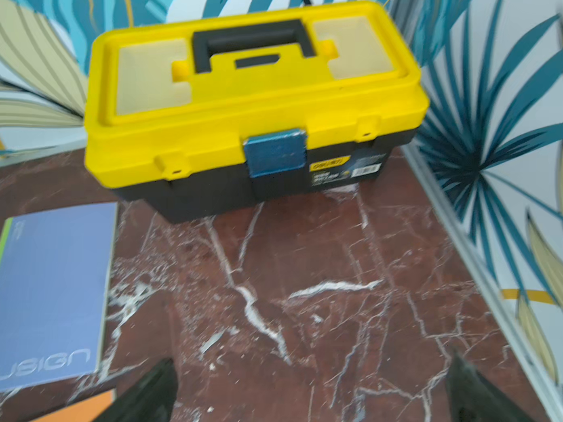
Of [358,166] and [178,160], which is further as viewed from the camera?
[358,166]

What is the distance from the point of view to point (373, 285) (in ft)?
1.191

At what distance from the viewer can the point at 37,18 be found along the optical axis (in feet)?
1.222

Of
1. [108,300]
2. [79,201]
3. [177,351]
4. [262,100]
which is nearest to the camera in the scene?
[262,100]

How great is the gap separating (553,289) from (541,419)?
0.474 feet

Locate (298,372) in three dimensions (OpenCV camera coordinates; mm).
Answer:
(22, 181, 324)

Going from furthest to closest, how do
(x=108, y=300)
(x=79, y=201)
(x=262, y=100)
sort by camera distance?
1. (x=79, y=201)
2. (x=108, y=300)
3. (x=262, y=100)

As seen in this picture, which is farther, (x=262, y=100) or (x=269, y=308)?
(x=269, y=308)

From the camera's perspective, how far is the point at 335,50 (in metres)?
0.302

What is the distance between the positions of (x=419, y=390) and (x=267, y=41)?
0.422m

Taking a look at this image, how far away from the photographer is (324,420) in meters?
0.303

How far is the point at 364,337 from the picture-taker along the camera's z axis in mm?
336

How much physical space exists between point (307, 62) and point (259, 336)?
12.03 inches

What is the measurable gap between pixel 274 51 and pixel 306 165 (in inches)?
4.91

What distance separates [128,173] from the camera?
282mm

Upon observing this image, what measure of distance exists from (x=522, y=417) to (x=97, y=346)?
42.1 centimetres

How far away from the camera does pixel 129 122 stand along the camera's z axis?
266 mm

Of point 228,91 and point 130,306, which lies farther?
point 130,306

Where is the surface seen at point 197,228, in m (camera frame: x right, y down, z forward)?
(-0.120, 0.024, 0.415)

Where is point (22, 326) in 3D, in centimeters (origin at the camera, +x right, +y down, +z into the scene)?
(-31.7, 13.4, 37.1)

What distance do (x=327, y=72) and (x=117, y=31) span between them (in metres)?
0.234

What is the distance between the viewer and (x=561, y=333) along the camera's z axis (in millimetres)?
309

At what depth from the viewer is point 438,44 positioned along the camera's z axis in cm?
40.4
